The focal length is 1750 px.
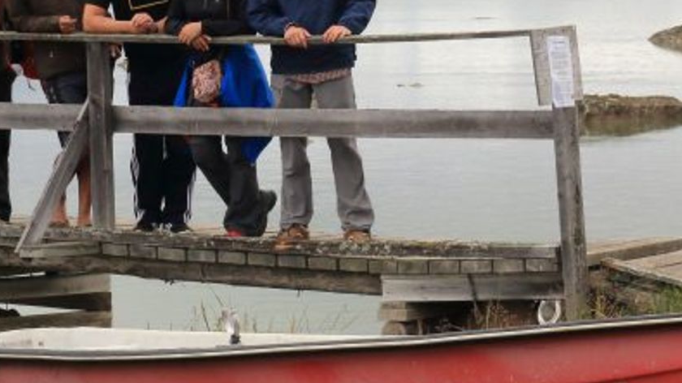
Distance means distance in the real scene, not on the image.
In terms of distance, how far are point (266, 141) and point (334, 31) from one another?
4.97 feet

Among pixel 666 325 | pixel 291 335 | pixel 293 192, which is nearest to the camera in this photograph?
pixel 666 325

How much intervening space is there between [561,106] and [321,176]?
13.9m

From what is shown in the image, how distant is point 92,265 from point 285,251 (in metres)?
1.41

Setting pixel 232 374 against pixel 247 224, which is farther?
pixel 247 224

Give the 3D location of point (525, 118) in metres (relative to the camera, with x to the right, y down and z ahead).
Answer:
(1.00, -0.40, 9.47)

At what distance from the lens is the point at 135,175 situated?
38.1 feet

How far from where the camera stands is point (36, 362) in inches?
315

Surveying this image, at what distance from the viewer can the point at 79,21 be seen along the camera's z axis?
10.7 meters

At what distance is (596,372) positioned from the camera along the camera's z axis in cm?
693

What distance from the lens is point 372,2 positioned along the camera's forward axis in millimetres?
9495

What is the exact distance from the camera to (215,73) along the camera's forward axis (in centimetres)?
1049

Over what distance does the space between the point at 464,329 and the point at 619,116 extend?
19.0 m

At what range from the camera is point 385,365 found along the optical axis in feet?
23.5

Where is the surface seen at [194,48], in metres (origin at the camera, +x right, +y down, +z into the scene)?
(-0.86, -0.84, 10.28)

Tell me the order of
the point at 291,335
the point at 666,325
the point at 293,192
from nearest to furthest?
the point at 666,325
the point at 291,335
the point at 293,192

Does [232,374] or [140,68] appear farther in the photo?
[140,68]

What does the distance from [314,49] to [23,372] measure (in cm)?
280

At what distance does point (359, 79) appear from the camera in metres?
38.6

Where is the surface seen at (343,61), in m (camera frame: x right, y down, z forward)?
(0.01, -0.74, 9.99)

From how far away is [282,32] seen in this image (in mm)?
9734

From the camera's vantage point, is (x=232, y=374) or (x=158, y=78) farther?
(x=158, y=78)

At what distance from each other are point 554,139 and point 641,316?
2552mm
